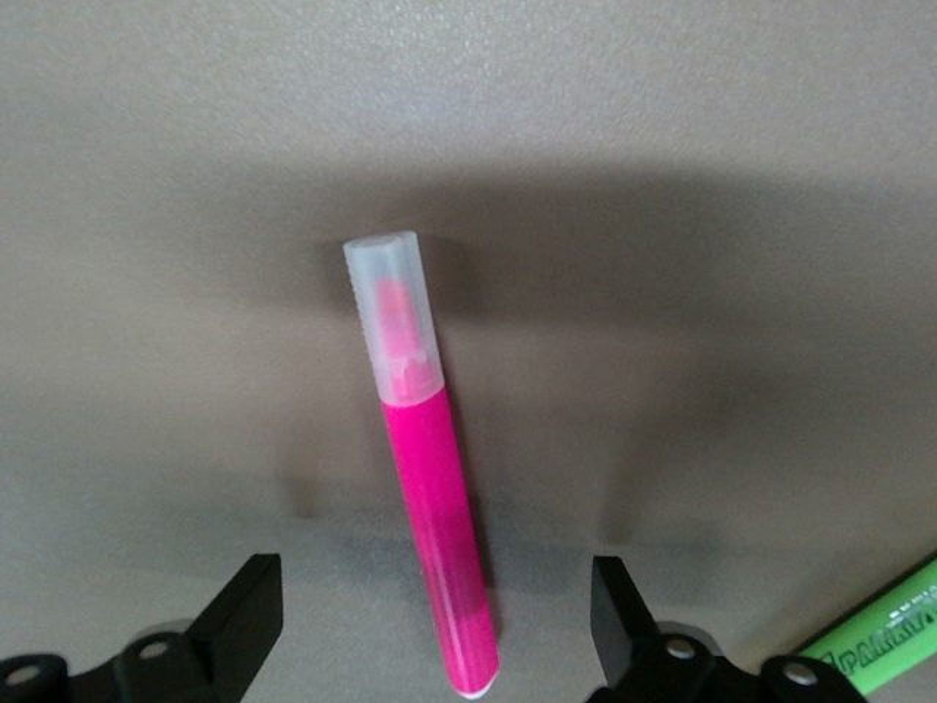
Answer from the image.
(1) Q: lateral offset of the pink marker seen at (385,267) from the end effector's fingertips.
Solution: Left by 0.8 cm.
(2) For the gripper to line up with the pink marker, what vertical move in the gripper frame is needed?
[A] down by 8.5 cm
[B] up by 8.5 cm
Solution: [B]
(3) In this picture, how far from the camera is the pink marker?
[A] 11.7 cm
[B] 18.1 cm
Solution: [A]
